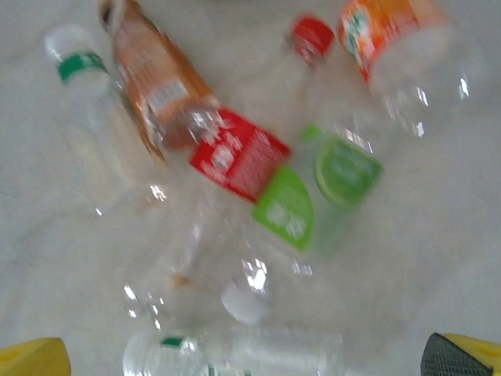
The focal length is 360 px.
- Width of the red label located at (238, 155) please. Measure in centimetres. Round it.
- 5 centimetres
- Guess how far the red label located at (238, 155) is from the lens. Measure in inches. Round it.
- 9 inches
